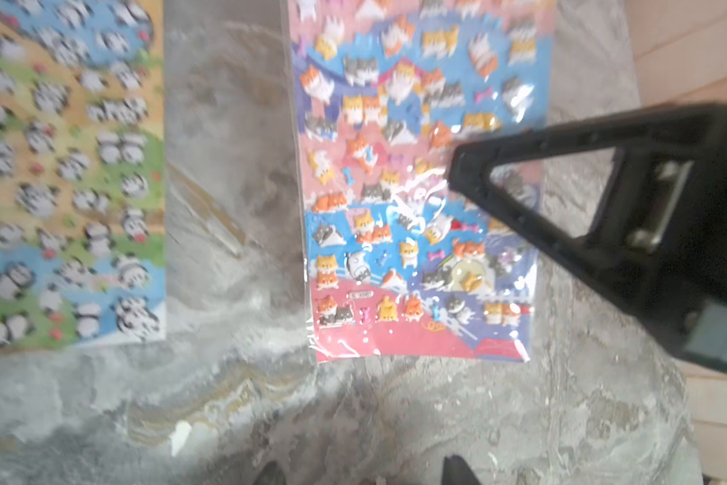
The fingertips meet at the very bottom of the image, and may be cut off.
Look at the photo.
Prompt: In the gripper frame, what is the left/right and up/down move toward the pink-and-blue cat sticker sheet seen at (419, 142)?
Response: right 0.8 inches / up 2.3 inches

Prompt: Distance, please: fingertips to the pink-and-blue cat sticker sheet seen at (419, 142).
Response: 4.1 inches

